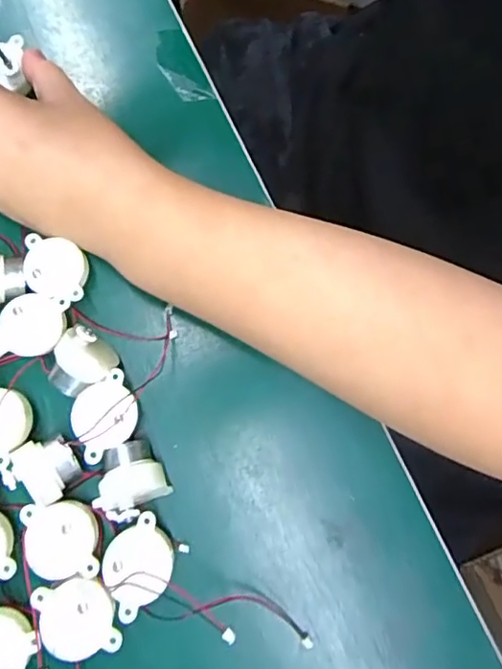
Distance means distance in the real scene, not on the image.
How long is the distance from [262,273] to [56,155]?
0.12m

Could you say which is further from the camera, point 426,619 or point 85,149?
point 426,619

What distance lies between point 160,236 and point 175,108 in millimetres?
119

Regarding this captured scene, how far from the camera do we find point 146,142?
345mm

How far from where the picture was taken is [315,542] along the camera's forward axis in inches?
12.44

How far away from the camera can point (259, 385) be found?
12.89 inches

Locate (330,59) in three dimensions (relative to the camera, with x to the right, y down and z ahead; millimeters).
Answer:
(64, -224, 429)

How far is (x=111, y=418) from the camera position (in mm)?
287

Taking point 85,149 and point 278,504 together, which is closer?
point 85,149

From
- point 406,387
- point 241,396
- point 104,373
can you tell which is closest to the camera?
point 406,387

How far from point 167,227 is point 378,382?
125mm

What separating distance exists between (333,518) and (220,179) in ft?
0.66

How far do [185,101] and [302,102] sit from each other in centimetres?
13.2

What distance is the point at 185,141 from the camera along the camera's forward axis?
0.34 meters

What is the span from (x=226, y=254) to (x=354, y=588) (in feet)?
0.59

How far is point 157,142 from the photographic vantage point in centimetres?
34.5

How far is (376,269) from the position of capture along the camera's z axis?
274 mm

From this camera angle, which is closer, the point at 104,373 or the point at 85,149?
the point at 85,149

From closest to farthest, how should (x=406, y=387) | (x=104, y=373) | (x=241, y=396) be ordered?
(x=406, y=387) < (x=104, y=373) < (x=241, y=396)

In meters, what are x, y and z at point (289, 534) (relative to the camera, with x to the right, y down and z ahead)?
(0.020, 0.100, 0.317)

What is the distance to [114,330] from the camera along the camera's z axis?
323mm

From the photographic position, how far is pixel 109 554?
287mm

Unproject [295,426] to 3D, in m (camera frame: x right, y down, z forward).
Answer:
(0.024, 0.048, 0.327)
